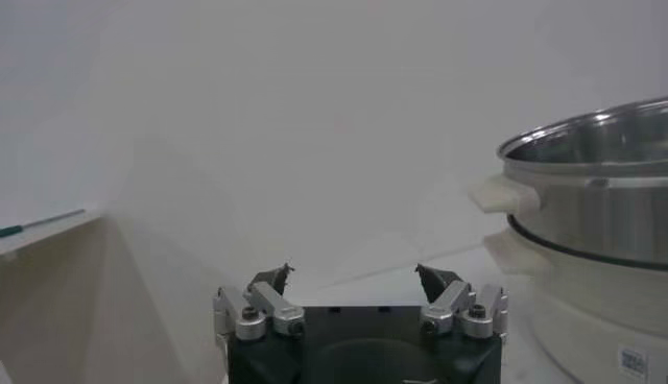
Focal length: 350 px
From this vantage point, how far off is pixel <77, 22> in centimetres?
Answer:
53.9
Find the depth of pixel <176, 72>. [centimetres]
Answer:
56.3
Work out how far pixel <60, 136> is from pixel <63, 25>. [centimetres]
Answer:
17.5
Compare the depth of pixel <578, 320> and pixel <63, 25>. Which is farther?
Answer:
pixel <63, 25>
